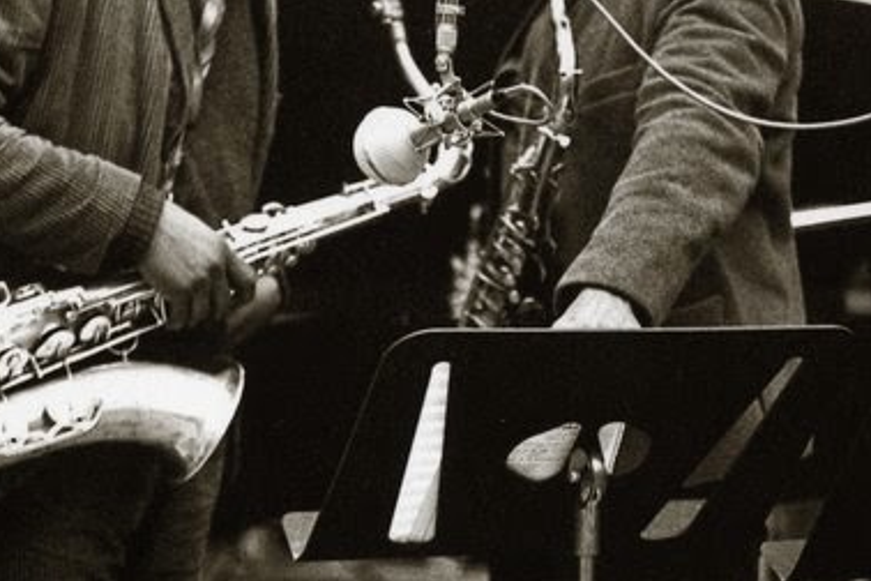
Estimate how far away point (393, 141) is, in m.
3.36
